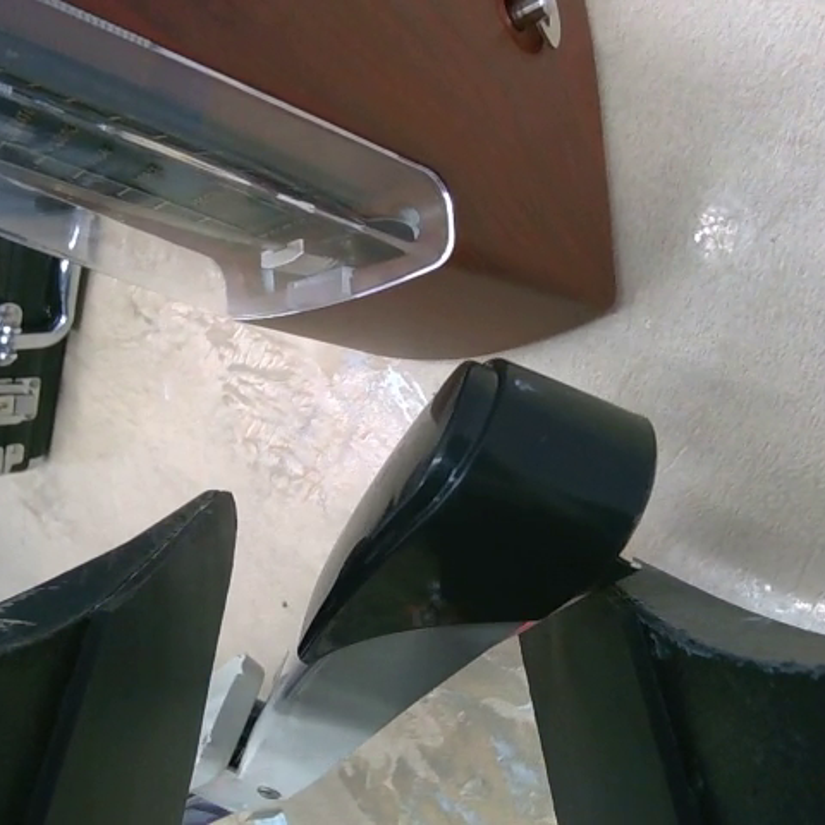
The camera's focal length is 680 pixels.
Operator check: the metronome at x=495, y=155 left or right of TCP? right
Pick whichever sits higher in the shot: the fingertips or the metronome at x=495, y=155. the metronome at x=495, y=155
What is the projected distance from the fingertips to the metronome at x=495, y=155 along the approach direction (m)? 0.055 meters
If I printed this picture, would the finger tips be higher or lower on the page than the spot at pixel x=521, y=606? higher
